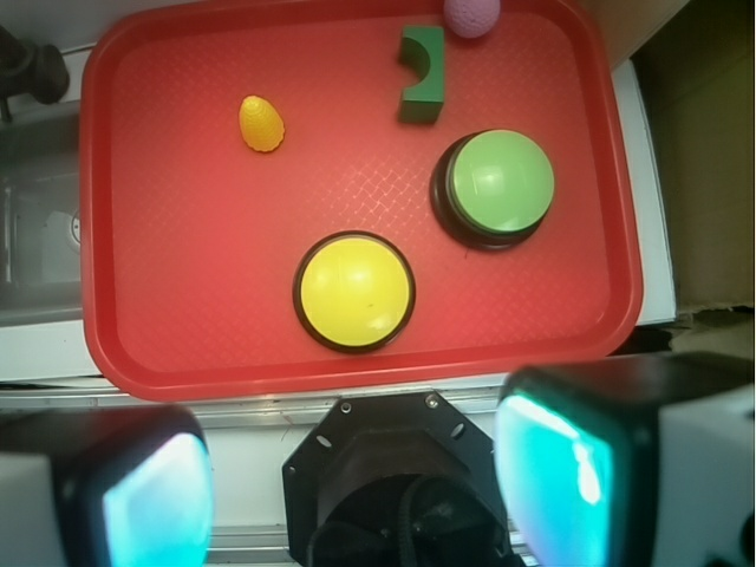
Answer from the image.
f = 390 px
The real-world width of the small yellow plastic corn-cob toy at (261, 124) is close to 3.0cm.
The distance from the camera to the small yellow plastic corn-cob toy at (261, 124) is 26.6cm.
